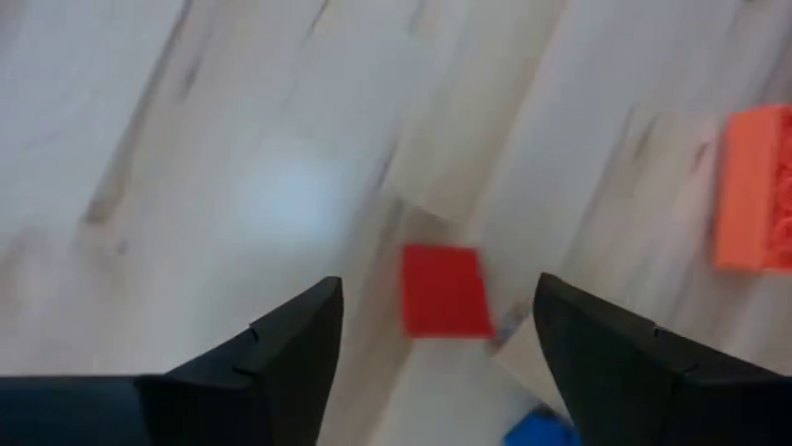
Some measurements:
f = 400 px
A grasp on the small red block seen at (442, 291) requires a jaw opening of about 3.2 centimeters.
The image puts the small red block seen at (442, 291) at a depth of 15.3 centimeters.
